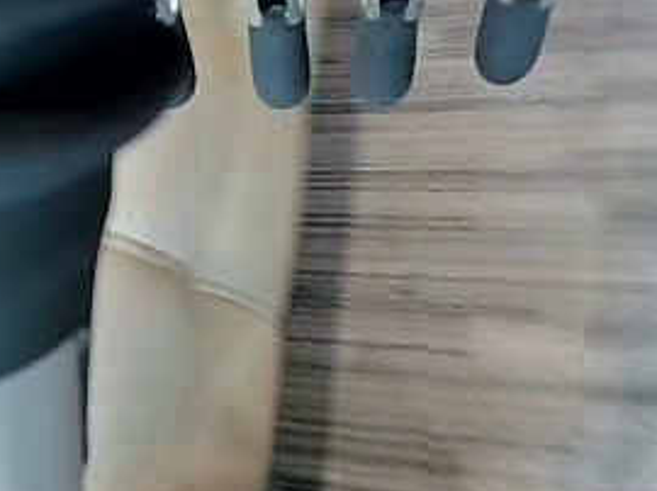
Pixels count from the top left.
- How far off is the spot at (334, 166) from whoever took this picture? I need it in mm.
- 672mm, roughly.
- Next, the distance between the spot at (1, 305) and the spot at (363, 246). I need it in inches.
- That's roughly 22.9in.
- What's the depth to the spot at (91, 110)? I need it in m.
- 0.059m.
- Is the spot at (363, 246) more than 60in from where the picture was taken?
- nope
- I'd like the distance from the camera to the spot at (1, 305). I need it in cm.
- It's roughly 6.7cm from the lens.
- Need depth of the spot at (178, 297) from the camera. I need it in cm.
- The depth is 39.7cm.
